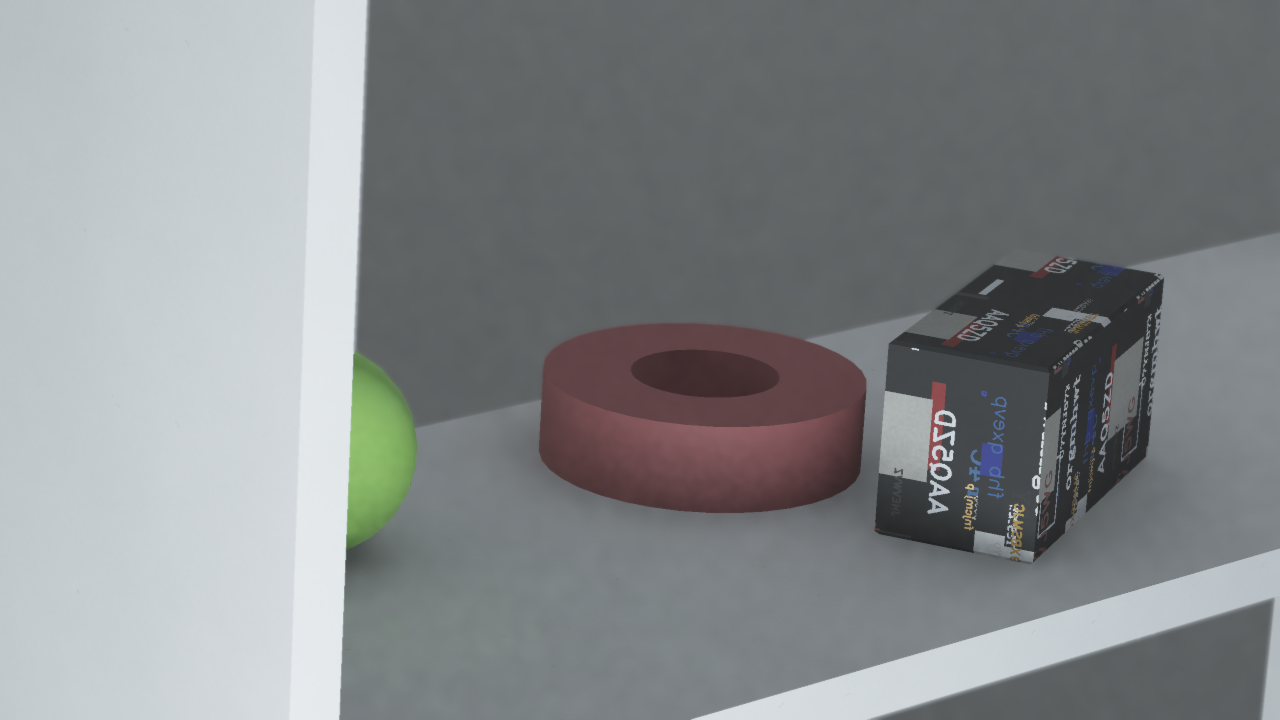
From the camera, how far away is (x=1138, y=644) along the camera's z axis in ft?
12.022

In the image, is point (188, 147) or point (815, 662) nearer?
point (188, 147)

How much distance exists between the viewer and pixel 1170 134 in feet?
11.623

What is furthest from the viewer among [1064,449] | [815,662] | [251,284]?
[1064,449]

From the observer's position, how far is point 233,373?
81.1cm

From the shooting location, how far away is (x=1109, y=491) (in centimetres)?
101.7

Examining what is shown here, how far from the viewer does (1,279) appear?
2.824 ft

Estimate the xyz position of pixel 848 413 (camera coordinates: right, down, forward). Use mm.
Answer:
(44, 11, 1002)

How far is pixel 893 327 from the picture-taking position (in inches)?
44.00

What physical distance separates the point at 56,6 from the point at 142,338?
0.060 meters

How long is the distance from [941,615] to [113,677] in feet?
0.581

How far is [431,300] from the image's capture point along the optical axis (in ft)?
12.804

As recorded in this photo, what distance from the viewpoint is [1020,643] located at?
94.1 cm

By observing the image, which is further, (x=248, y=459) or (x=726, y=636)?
(x=726, y=636)

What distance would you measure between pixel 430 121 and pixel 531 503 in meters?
2.882

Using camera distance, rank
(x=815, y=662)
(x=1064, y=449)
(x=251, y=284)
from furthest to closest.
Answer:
(x=1064, y=449)
(x=815, y=662)
(x=251, y=284)

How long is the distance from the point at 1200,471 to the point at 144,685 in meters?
0.282

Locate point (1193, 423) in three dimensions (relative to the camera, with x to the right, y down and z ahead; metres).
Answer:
(0.124, 0.014, 1.063)

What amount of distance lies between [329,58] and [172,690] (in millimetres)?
128

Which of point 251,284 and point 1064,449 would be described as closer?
point 251,284

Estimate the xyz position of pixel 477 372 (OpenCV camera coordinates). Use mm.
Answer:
(-133, 10, 3898)

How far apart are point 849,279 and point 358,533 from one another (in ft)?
9.108

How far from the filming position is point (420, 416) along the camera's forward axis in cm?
393.7
